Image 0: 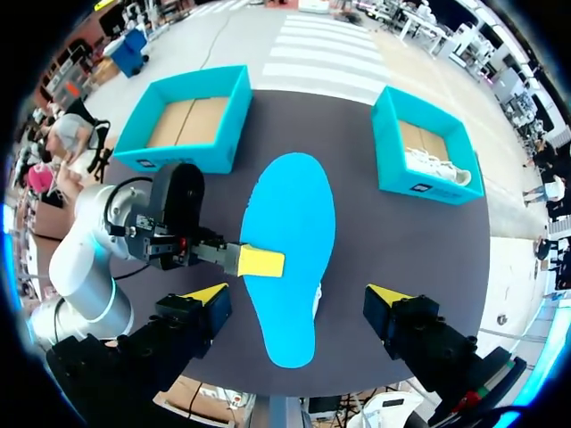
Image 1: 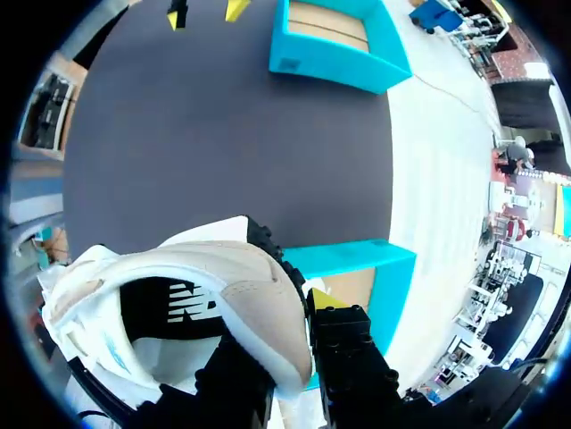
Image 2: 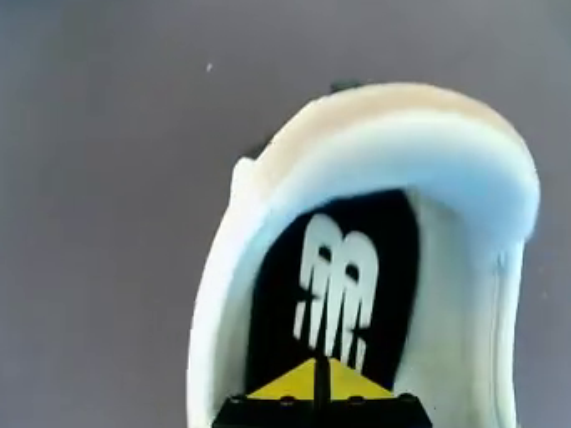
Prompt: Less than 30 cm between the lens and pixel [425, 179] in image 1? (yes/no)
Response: no

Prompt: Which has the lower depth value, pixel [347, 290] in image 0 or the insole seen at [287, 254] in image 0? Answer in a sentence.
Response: In the depth comparison of pixel [347, 290] in image 0 and the insole seen at [287, 254] in image 0, the closer one is the insole seen at [287, 254] in image 0.

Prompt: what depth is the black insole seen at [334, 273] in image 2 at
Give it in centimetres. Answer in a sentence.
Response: Relative to the camera, the black insole seen at [334, 273] in image 2 sits at a depth of 11.9 cm.

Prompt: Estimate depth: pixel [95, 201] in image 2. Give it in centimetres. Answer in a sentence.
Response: The estimated depth of pixel [95, 201] in image 2 from the camera is 16.0 cm.

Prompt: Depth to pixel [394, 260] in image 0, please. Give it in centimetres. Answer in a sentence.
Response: The distance between the camera and pixel [394, 260] in image 0 comes out to 46.3 cm.

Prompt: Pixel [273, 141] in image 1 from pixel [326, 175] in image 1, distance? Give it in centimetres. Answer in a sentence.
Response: The estimated distance from pixel [326, 175] in image 1 to pixel [273, 141] in image 1 is 13.7 cm.

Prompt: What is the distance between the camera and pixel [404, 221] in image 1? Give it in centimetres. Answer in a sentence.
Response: The depth of pixel [404, 221] in image 1 is 49.9 cm.

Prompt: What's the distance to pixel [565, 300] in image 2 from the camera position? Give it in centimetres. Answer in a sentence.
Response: Looking through the camera, pixel [565, 300] in image 2 is about 16.1 cm away.

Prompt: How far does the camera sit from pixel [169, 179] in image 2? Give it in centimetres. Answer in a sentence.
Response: Pixel [169, 179] in image 2 sits 16.1 cm from the camera.

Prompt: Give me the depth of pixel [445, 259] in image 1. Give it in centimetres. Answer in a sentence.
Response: Seen from the camera, pixel [445, 259] in image 1 lies at a depth of 62.4 cm.

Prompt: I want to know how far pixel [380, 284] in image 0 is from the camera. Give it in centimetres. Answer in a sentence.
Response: Measured from the camera, pixel [380, 284] in image 0 is 45.0 cm away.

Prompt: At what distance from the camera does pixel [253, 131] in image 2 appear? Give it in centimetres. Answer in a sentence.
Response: The photo places pixel [253, 131] in image 2 at a depth of 16.2 cm.

